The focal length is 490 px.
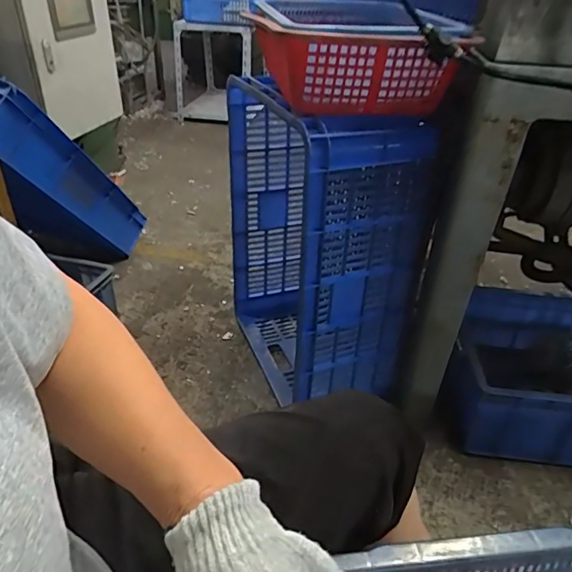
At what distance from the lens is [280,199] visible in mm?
1167

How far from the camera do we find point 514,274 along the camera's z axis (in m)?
1.533

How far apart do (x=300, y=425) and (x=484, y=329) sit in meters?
0.913

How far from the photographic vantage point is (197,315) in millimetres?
1337

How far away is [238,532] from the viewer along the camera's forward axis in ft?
0.795

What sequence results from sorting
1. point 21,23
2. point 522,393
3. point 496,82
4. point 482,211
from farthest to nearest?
1. point 21,23
2. point 522,393
3. point 482,211
4. point 496,82

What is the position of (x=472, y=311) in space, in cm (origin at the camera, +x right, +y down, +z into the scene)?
(44.3, 6.1, 115.6)

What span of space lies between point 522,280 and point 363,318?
0.895m

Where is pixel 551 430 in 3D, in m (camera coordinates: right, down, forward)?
(0.494, 0.269, 0.905)

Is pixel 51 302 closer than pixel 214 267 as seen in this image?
Yes

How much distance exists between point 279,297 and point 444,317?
0.515 m

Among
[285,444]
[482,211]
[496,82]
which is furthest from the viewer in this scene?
[482,211]

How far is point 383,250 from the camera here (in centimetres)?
83.5

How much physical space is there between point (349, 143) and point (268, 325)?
2.178 ft

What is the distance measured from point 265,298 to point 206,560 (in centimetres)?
107.8

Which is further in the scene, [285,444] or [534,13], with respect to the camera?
[534,13]

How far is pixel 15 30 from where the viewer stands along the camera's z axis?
1.347 m

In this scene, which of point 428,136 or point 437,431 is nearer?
point 428,136

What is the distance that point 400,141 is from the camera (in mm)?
733

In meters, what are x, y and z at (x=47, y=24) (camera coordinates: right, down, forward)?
(-0.704, -0.771, 1.433)

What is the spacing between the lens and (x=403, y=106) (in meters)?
0.739

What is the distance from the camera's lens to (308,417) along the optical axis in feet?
1.373

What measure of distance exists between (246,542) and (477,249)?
64.9 centimetres
